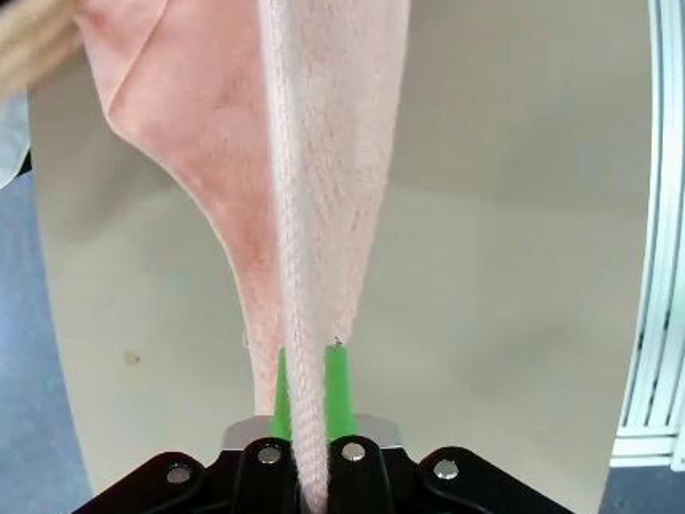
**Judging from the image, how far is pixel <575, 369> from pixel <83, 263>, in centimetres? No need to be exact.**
49 cm

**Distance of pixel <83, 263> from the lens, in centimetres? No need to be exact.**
56 cm

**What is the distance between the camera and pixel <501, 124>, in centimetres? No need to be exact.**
45 cm

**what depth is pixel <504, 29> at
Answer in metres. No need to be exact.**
0.43 m

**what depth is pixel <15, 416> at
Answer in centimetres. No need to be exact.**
182 cm

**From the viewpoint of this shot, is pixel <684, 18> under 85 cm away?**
yes

